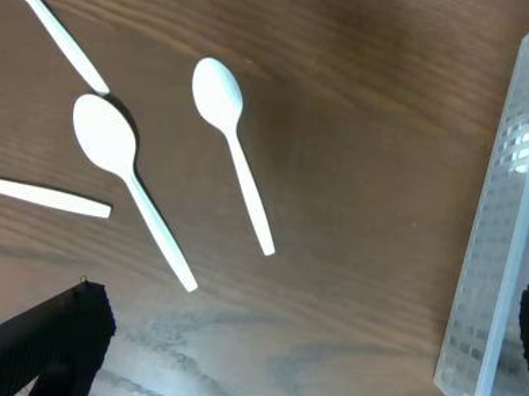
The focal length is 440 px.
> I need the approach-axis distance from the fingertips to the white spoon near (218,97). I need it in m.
0.270 m
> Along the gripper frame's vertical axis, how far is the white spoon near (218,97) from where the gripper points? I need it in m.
Down 0.045 m
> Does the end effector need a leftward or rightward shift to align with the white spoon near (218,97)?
Left
